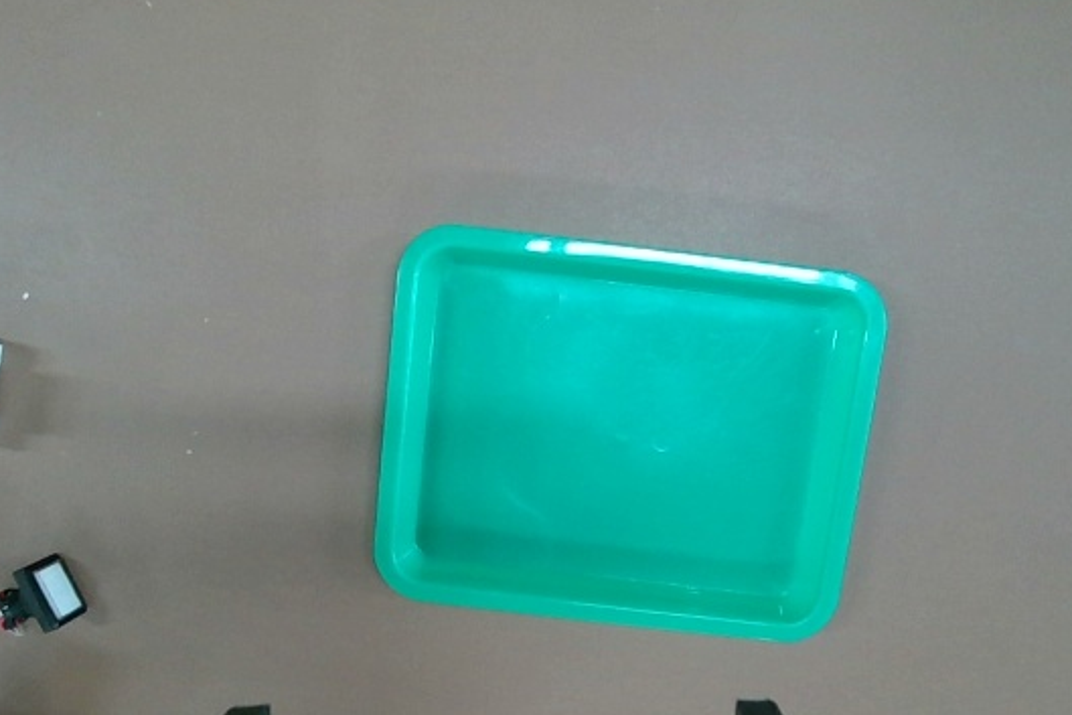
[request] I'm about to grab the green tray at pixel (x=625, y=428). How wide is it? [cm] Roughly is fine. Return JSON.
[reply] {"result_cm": 33}
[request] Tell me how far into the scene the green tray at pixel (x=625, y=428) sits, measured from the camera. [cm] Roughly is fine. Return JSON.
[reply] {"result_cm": 57}
